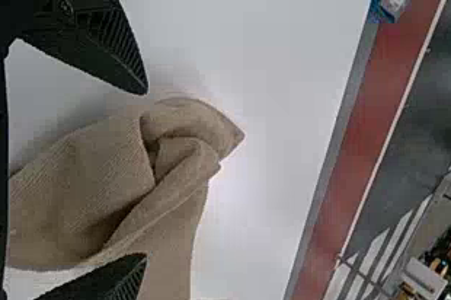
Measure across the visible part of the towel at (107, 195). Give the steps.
True size ≈ 17.6 cm
Endpoints: (22, 169), (196, 222)
Apparent size = √((196 − 22)² + (222 − 169)²) = 182 px
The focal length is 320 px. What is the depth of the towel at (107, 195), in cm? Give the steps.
Distance from the camera = focal length × true size ÷ apparent size = 320 × 17.6 ÷ 182 = 30.9 cm
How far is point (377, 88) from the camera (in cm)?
241.8
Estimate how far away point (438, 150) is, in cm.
480.8
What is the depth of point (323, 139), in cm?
56.8
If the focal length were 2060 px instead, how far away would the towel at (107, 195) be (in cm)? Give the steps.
Distance from the camera = focal length × true size ÷ apparent size = 2060 × 17.6 ÷ 182 = 199.2 cm
